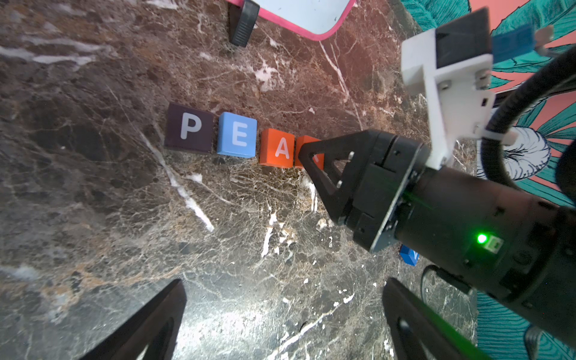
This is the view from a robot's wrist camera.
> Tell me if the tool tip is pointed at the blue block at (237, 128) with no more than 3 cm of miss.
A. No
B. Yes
A.
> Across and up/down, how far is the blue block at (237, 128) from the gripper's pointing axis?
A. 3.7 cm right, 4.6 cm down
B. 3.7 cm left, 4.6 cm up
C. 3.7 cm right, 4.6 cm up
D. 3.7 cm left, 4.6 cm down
B.
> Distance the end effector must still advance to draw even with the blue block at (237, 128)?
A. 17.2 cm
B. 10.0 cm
B.
